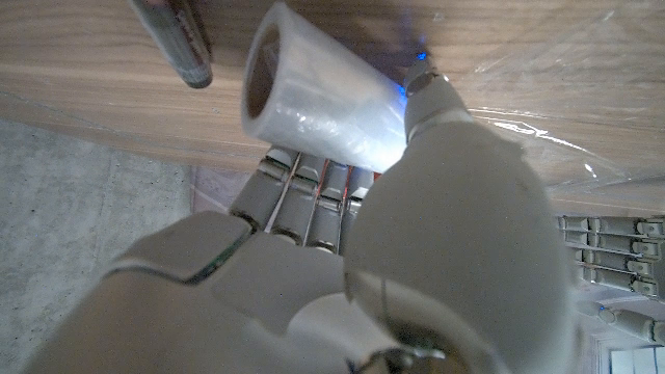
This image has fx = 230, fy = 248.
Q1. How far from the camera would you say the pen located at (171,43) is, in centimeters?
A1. That's 10.4 centimeters.

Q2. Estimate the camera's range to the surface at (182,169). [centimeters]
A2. The camera is 81.3 centimeters from the surface at (182,169).

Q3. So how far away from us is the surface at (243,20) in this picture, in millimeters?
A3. Looks like 109 millimeters.

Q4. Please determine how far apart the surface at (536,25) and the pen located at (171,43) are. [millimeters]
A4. Estimated: 150 millimeters.

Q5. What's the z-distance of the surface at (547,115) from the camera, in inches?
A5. 5.5 inches, roughly.

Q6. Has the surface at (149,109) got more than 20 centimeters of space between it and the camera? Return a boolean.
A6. True

